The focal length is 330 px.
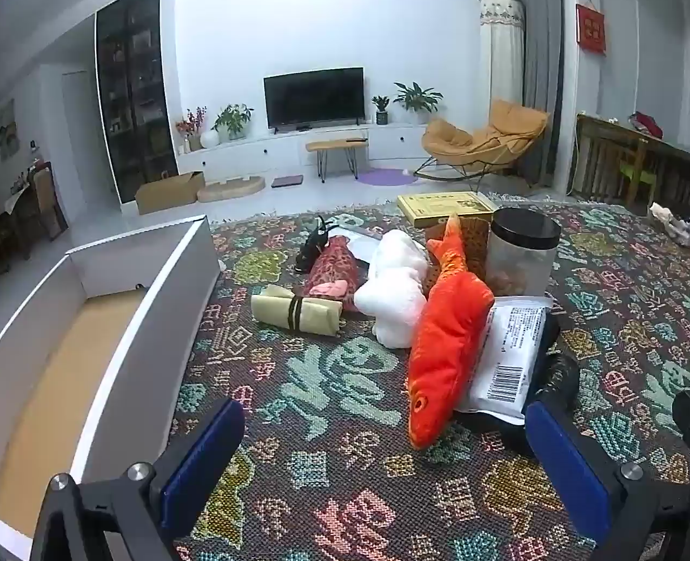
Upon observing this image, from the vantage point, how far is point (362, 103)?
8.696ft

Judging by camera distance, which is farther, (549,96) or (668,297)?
(549,96)

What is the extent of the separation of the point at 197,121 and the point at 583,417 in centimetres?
334.5

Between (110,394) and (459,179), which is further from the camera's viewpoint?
(459,179)

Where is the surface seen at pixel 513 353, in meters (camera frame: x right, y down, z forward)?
(0.146, 0.063, 0.259)

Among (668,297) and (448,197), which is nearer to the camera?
(668,297)

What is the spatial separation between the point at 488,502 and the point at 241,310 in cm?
37.2

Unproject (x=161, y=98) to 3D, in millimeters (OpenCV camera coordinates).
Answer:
(-1740, -1699, 2425)

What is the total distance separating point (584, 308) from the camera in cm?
37.4

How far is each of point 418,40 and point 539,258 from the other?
2904 millimetres

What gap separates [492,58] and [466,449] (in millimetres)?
3041

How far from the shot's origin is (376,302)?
1.128 ft

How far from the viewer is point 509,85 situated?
2223mm

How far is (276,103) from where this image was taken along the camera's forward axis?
2.636 meters

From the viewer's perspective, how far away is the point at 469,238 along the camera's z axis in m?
0.375

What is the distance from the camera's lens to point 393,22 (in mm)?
2236

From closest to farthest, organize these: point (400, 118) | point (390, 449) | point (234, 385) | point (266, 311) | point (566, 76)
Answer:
point (390, 449), point (234, 385), point (266, 311), point (566, 76), point (400, 118)

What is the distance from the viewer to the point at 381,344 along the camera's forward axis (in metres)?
0.365

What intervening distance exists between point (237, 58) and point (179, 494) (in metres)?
3.243

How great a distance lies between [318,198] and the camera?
7.799 feet

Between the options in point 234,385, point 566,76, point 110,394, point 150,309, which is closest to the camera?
point 110,394

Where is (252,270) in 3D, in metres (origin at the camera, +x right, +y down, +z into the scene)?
(-0.149, -0.017, 0.527)

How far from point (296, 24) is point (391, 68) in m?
0.947
